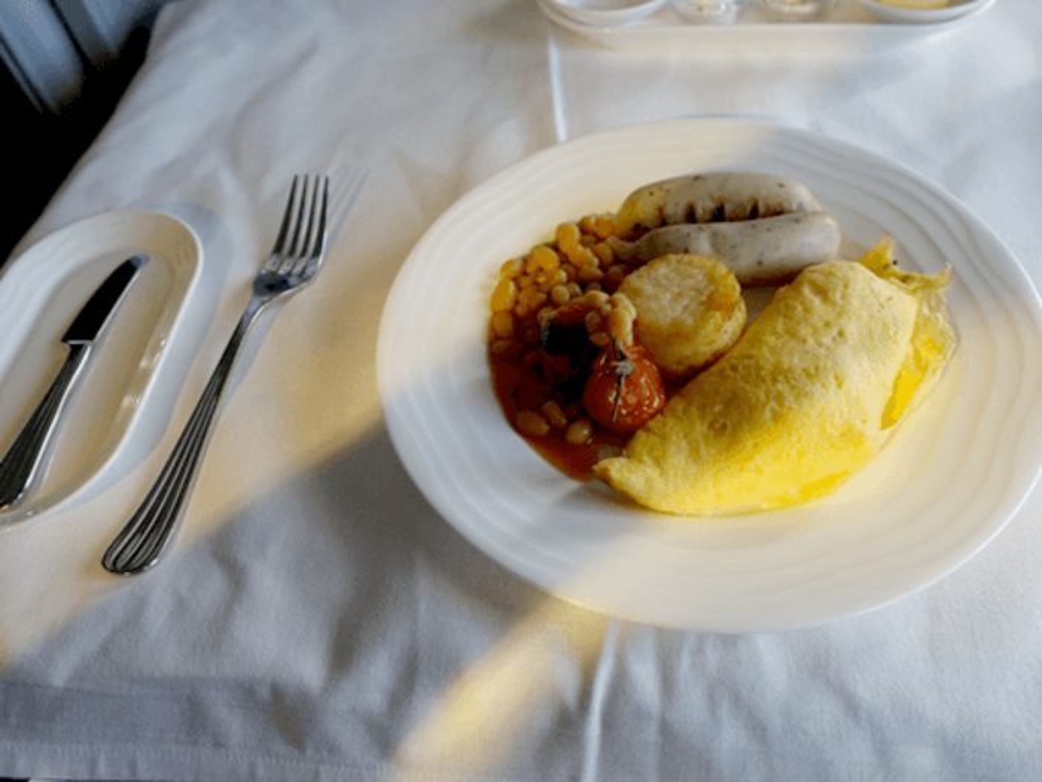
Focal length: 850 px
- Which one's nearer, the silver fork or the spot at (686, 216)?
= silver fork
- whether the roasted tomato is farther from the viewer than the spot at (870, 64)
= no
- How far away does the grilled sausage near (746, 245) sit from the point where this was shot, in millimetres? Leave out the unit.
= 330
- Kindly provide the distance between the silver fork near (194, 438) and the yellow omelette near (795, 395). (Unit: millimetres) Leave out the unit.
= 210
- Estimate how far from the lens the yellow omelette is. (Unit: millimetres) Leave out the unit.
= 289
- Let me know whether the spot at (231, 471) is farther from the camera than 200 millimeters.
= yes
- Depth of the spot at (864, 182) from the viewer, in millimetres? Leave out the unit.
= 345
